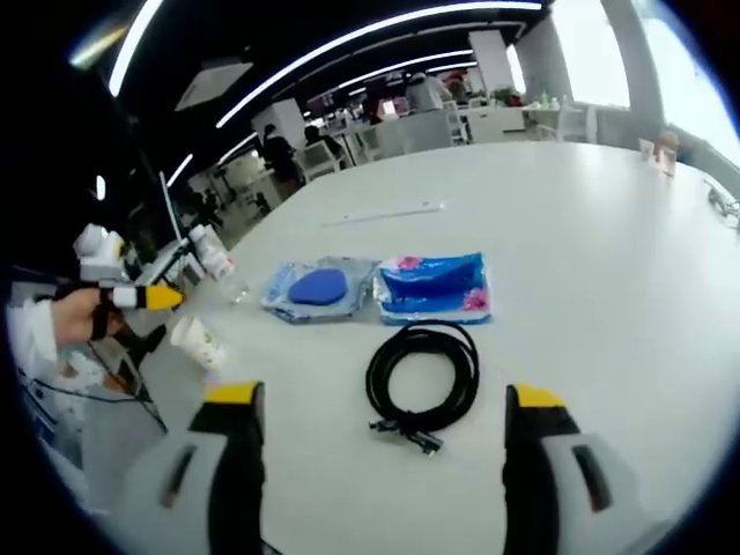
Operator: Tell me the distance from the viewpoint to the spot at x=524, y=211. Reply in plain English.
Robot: Depth: 368 mm.
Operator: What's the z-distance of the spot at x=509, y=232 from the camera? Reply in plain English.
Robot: I'd estimate 335 mm.
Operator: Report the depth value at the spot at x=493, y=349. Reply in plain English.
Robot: About 211 mm from the camera.
